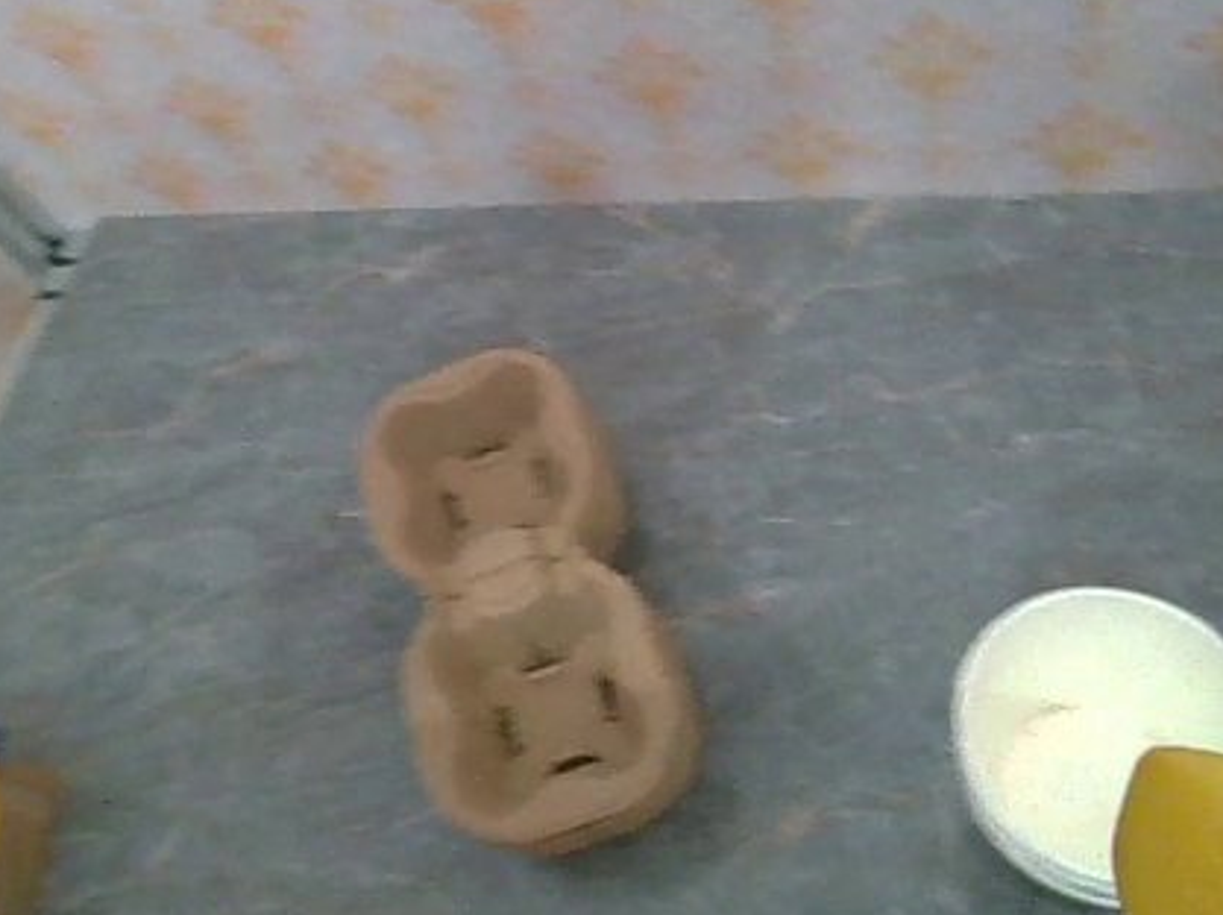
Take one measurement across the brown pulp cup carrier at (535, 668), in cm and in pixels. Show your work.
Physical span ≈ 21.6 cm
Edges: (437, 374), (592, 839)
Span in pixels = sqrt((592 - 437)^2 + (839 - 374)^2) = 490 px
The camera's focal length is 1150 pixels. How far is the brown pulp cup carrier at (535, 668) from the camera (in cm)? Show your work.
Depth = focal length * physical span / span in pixels = 1150 * 21.6 / 490 = 50.7 cm
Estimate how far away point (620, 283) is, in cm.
66.5
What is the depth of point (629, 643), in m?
0.458
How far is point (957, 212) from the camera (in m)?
0.625
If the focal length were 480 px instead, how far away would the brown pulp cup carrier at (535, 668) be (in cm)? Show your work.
Depth = focal length * physical span / span in pixels = 480 * 21.6 / 490 = 21.2 cm
